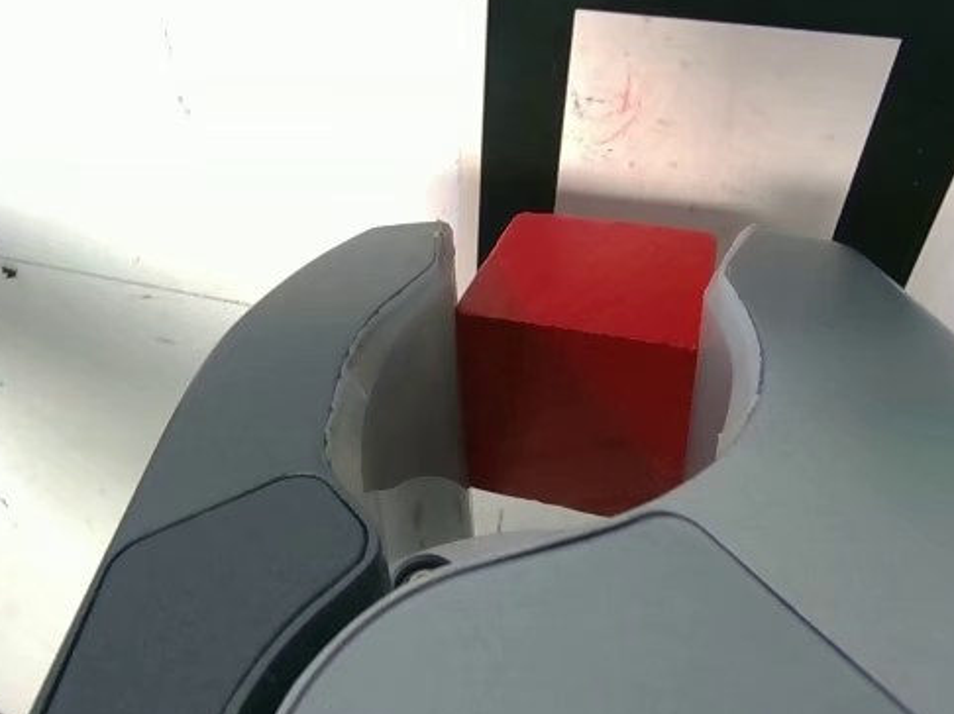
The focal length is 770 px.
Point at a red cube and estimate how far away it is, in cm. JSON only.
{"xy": [568, 399], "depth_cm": 11.8}
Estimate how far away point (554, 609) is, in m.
0.06
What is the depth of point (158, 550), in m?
0.07
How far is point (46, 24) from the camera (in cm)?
19.0
